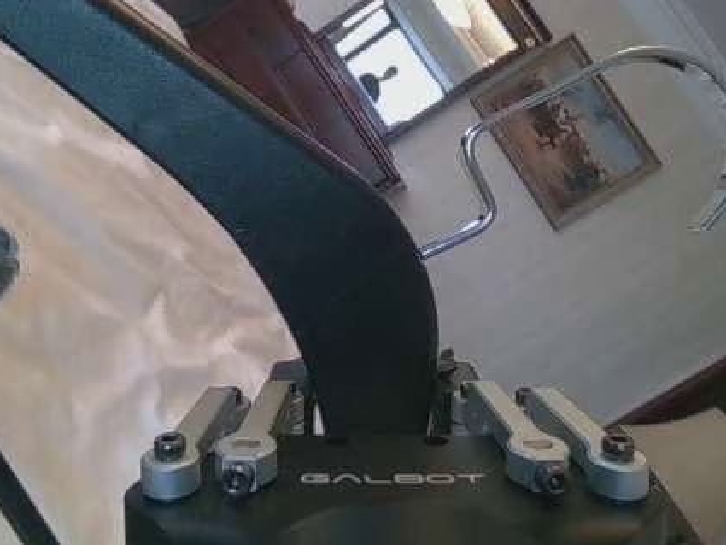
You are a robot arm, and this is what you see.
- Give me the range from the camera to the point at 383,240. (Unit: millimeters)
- 161 mm
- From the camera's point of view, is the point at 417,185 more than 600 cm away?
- no
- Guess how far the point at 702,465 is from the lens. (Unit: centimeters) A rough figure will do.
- 205 cm
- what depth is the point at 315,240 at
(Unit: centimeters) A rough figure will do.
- 16 cm
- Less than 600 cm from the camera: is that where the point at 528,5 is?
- yes
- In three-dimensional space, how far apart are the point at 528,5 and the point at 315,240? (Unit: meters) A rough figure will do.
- 3.50 m
